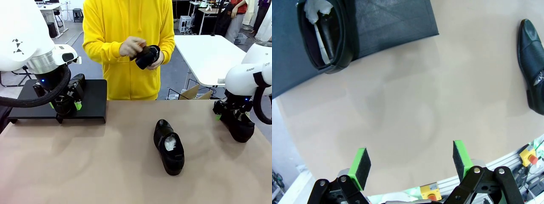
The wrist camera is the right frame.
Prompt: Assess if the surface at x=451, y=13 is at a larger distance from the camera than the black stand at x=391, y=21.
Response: yep

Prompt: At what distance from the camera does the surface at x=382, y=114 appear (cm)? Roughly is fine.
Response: approximately 36 centimetres

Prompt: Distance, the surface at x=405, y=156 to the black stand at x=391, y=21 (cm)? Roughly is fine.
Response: approximately 32 centimetres

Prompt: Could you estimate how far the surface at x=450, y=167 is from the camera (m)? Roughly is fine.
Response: approximately 0.41 metres

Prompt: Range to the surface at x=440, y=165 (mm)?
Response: approximately 407 millimetres

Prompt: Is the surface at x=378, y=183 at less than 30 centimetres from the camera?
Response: nope

